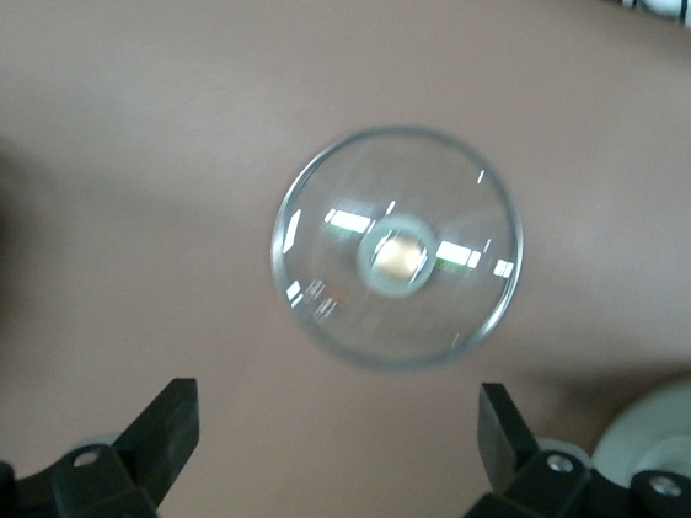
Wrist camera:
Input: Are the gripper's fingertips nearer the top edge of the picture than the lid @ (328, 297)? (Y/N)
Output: N.
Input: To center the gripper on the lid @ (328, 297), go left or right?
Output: Left.
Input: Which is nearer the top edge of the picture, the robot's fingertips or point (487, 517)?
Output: The robot's fingertips.
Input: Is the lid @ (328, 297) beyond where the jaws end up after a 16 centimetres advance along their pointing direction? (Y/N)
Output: Y.
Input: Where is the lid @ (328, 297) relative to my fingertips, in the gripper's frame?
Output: 3.0 centimetres left, 3.3 centimetres down, 30.8 centimetres forward.
